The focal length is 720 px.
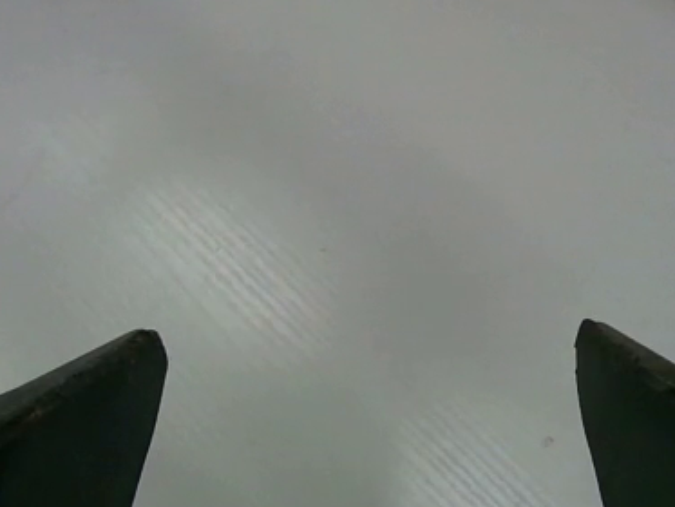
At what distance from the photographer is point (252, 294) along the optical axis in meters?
0.343

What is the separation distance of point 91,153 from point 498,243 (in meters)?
0.207

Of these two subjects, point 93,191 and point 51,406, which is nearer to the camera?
point 51,406

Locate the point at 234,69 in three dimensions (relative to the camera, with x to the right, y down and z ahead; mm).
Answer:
(-53, -96, 378)

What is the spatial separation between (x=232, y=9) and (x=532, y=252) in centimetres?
20.5

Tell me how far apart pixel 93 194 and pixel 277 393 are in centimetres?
13.3

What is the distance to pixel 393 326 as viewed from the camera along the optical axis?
339mm

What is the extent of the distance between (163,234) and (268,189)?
55 millimetres

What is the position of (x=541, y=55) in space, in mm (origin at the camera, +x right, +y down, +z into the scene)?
(112, -109, 384)

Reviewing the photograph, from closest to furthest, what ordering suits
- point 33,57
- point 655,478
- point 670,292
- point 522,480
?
point 655,478 → point 522,480 → point 670,292 → point 33,57

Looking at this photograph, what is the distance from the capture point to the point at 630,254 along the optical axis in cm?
35.1

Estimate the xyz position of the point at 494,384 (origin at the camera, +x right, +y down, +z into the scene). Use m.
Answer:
(0.074, 0.061, 0.331)

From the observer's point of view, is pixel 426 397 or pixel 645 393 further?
pixel 426 397

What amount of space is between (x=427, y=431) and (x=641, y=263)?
0.451 feet

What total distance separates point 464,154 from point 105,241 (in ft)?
0.596

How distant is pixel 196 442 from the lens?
0.322m

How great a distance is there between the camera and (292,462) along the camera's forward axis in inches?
12.60

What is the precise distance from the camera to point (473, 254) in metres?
0.350

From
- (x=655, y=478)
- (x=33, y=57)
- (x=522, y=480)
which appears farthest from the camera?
(x=33, y=57)

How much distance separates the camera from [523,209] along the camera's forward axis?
35.7cm

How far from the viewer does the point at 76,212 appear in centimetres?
35.4

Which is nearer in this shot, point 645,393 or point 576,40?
point 645,393

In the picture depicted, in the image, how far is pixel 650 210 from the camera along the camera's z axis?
358 millimetres
